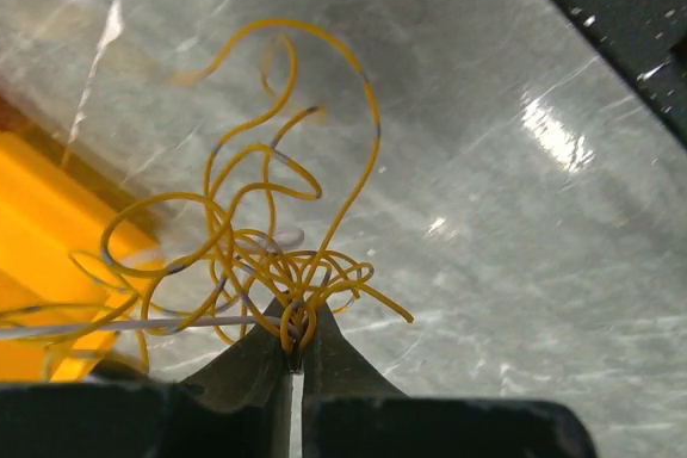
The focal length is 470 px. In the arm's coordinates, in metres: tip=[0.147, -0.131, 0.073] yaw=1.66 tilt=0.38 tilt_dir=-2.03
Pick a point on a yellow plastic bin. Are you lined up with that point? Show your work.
Yellow plastic bin: pixel (17, 214)
Going straight down, the gripper lands at: (366, 192)
Gap right in the image ≈ -0.158 m
Gap up in the image ≈ -0.018 m
Image right, in the arm's axes = (cos(yaw), sin(yaw)) = (cos(1.66), sin(1.66)) = (-0.089, 0.996)
Image up, in the arm's axes = (-sin(yaw), cos(yaw)) = (-0.996, -0.089)
Move = gap right × image right + gap up × image up = -0.158 × (-0.089, 0.996) + (-0.018) × (-0.996, -0.089) = (0.032, -0.156) m
Goal = tip + move = (0.147, -0.131) + (0.032, -0.156) = (0.179, -0.287) m
Length of the move = √(0.032² + (-0.156)²) = 0.159 m
Lined up (within 0.02 m)? 0.159 ≥ 0.02, so no
